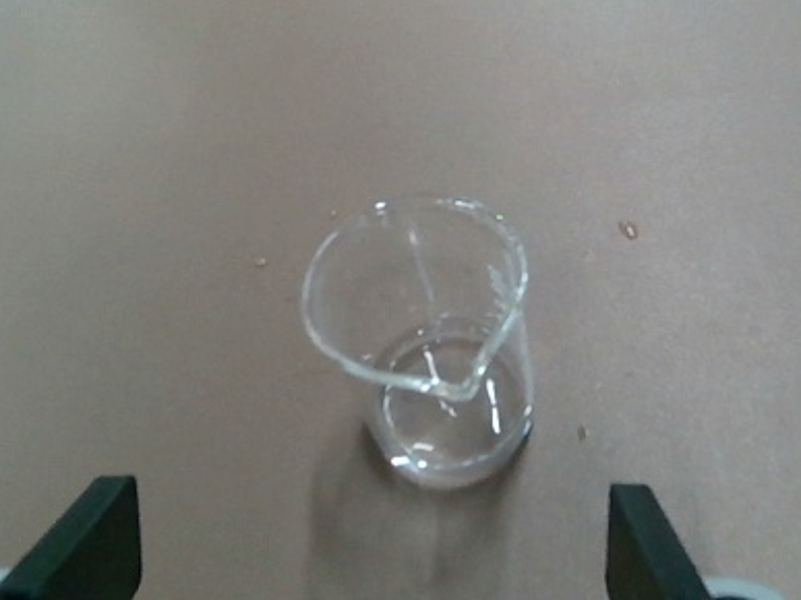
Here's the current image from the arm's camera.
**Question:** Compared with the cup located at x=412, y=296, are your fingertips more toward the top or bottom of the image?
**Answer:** bottom

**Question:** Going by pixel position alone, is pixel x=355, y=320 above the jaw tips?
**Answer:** yes

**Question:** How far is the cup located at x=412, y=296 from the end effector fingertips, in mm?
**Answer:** 80 mm

